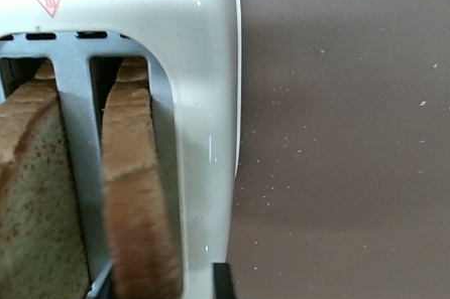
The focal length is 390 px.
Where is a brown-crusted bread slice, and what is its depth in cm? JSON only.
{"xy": [146, 269], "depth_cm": 11.3}
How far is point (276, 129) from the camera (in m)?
0.33
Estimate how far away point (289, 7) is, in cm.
29.4
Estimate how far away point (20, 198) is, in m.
0.14
